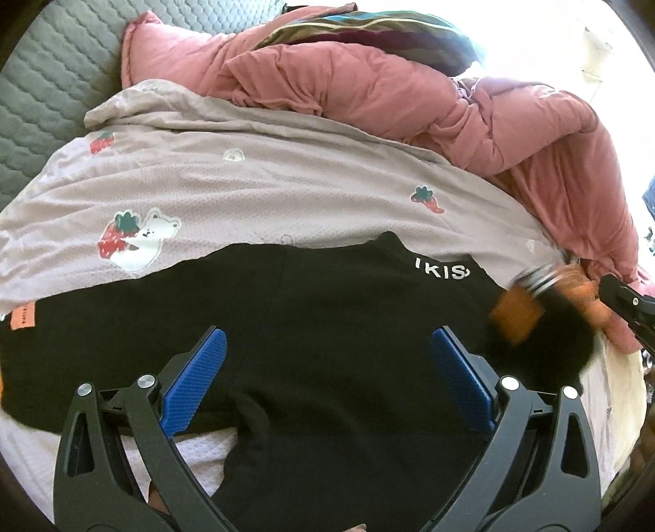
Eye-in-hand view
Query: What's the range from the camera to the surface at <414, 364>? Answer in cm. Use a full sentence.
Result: The range from the camera to the surface at <414, 364> is 20.2 cm.
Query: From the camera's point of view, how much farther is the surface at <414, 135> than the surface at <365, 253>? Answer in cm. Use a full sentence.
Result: The front-to-back separation from the surface at <365, 253> back to the surface at <414, 135> is 17.5 cm.
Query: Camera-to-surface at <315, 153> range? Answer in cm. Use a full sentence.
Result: The distance between the lens and the surface at <315, 153> is 37.6 cm.
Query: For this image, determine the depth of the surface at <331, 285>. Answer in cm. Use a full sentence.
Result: The depth of the surface at <331, 285> is 23.4 cm.
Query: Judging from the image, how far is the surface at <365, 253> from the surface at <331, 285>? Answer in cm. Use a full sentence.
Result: The estimated distance from the surface at <331, 285> to the surface at <365, 253> is 6.1 cm.
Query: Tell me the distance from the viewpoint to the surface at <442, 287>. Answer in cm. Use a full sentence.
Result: From where the picture was taken, the surface at <442, 287> is about 27.2 cm away.
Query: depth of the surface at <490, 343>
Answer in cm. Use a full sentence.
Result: The surface at <490, 343> appears at a camera distance of 23.7 cm.
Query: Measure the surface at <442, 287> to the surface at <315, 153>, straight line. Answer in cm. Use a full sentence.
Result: The segment joining the surface at <442, 287> and the surface at <315, 153> has a length of 27.5 cm.
